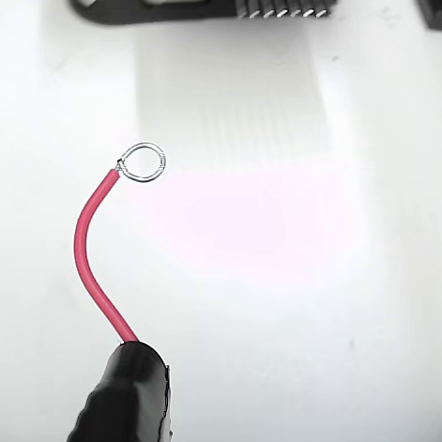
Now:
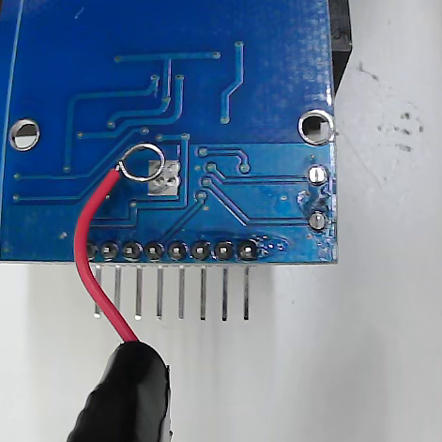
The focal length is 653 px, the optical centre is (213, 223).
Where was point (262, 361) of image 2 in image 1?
[321, 143]
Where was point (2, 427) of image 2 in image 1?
[111, 217]
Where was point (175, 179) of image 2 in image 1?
out of view
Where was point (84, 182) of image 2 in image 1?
out of view
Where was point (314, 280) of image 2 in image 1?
[346, 94]
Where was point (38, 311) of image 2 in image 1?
[145, 126]
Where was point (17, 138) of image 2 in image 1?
out of view
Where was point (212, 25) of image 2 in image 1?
out of view
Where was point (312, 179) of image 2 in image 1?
out of view
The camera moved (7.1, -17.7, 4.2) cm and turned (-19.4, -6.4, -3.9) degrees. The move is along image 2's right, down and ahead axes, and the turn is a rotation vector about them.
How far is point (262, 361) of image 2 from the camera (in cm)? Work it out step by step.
In image 1: (321, 143)
Lens distortion: too large to triangulate
Depth: about 22.0 cm
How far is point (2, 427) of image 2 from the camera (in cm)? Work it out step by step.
In image 1: (111, 217)
Lens distortion: too large to triangulate
Depth: about 22.4 cm
